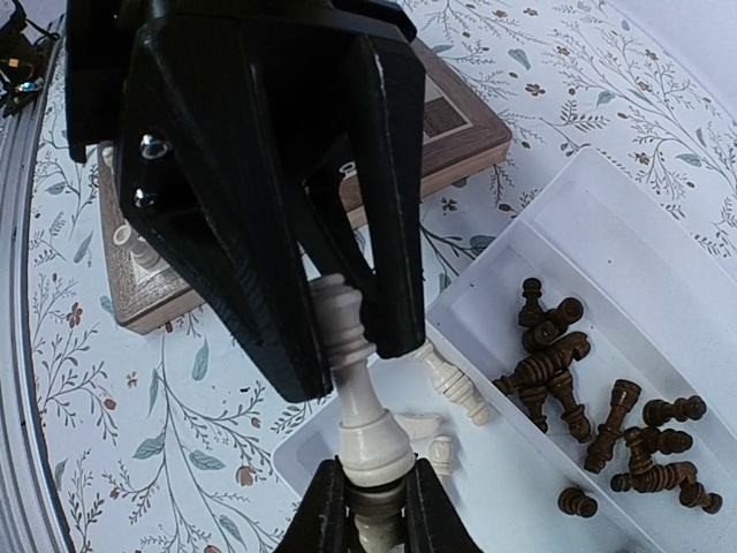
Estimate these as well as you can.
[INFO] point column 628, row 468 z-depth: 17.6 centimetres
[INFO] viewer distance to point column 456, row 260: 23.5 centimetres
[INFO] point column 578, row 243 depth from viewpoint: 23.2 centimetres
[INFO] direct distance point column 698, row 308–point column 400, row 62: 26.1 centimetres
